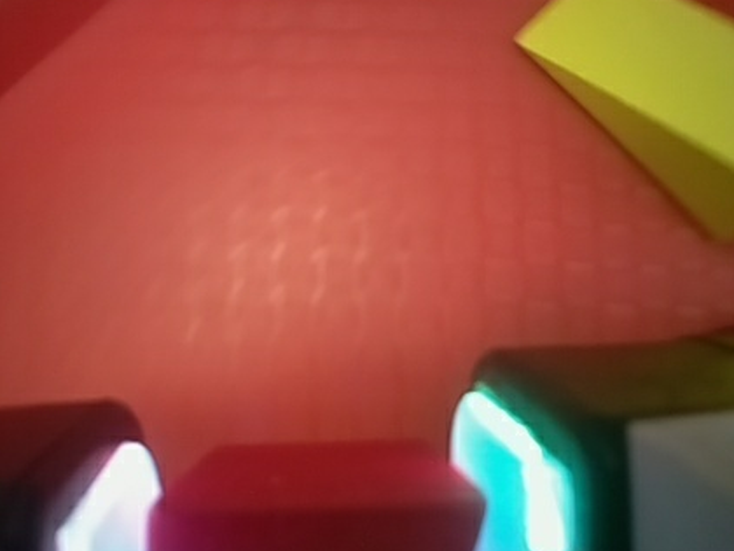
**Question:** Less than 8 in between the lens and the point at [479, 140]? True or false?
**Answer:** True.

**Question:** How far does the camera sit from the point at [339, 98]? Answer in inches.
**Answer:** 4.9 in.

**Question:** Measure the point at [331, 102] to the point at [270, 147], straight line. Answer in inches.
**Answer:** 0.7 in.

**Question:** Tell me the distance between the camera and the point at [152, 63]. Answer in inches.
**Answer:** 4.8 in.

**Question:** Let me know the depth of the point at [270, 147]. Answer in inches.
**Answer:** 4.8 in.

